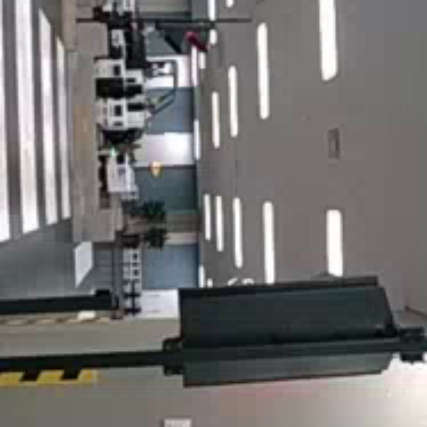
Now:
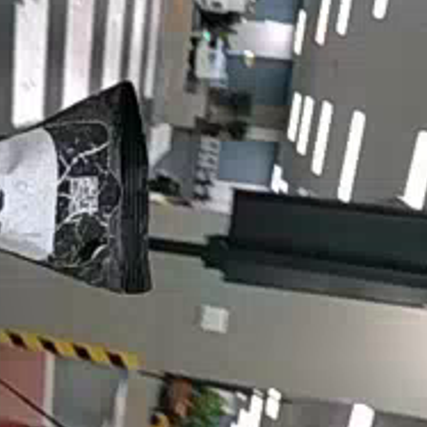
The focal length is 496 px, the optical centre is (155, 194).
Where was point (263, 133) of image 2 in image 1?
[181, 237]
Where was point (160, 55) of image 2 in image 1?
[73, 176]
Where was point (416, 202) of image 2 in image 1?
[339, 274]
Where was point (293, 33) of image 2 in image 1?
[191, 140]
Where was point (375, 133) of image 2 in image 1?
[286, 219]
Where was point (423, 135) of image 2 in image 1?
[331, 214]
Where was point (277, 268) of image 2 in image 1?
[236, 361]
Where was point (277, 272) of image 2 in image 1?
[237, 366]
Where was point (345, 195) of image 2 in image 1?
[272, 282]
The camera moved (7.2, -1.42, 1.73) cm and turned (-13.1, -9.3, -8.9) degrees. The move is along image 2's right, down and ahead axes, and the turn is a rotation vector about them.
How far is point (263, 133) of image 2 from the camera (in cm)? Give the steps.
In image 1: (181, 237)
Lens distortion: small
Corrected for the turn = (181, 237) rotated by (13.1, 9.3, 8.9) degrees = (265, 133)
Parallax in x = 265 - 263 = 2 px, too small to triangulate
Depth by eye ≈ 1425.4 cm
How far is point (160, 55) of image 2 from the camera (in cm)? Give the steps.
In image 1: (73, 176)
Lens distortion: small
Corrected for the turn = (73, 176) rotated by (13.1, 9.3, 8.9) degrees = (166, 54)
Parallax in x = 166 - 160 = 6 px, too small to triangulate
Depth by eye ≈ 674.8 cm
